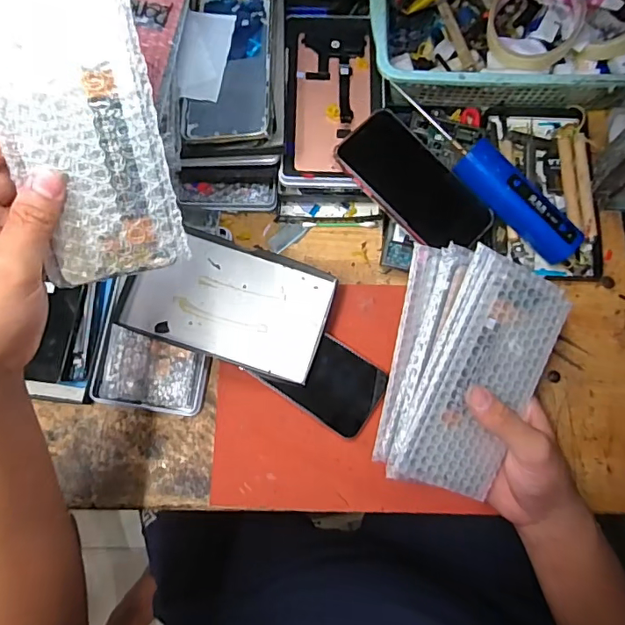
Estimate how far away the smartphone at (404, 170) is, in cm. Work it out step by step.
Edge pixels: (355, 129), (473, 247)
Real size across the line of sight ≈ 15.5 cm
Size in pixels = √((473 − 355)² + (247 − 129)²) = 167 px
Focal length ≈ 500 px
Depth = focal length × real size ÷ size in pixels = 500 × 15.5 ÷ 167 = 46.4 cm
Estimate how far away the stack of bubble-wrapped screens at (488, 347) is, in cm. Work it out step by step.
Edge pixels: (493, 250), (433, 487)
Real size across the line of sight ≈ 19.0 cm
Size in pixels = √((493 − 433)² + (487 − 250)²) = 244 px
Depth = focal length × real size ÷ size in pixels = 500 × 19.0 ÷ 244 = 38.9 cm
